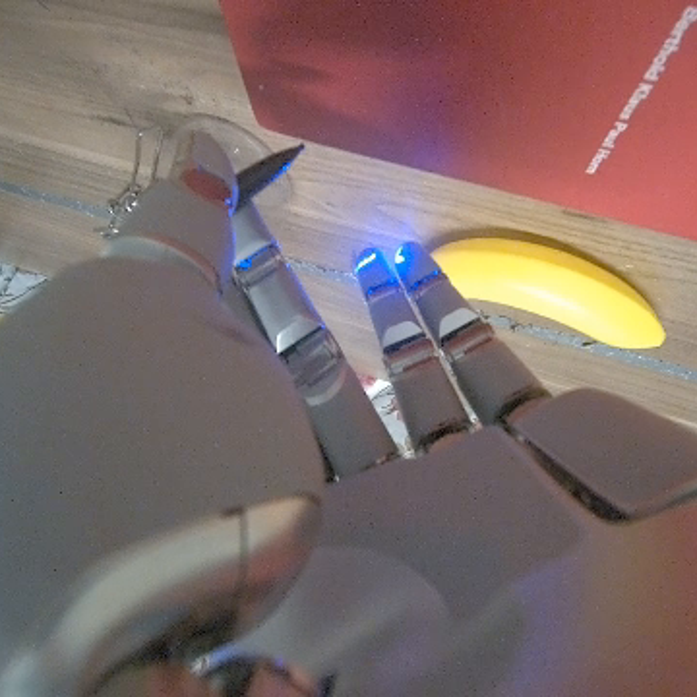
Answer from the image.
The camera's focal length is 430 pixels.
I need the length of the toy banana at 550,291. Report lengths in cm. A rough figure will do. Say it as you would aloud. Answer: fourteen centimetres
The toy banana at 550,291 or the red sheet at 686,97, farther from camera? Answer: the toy banana
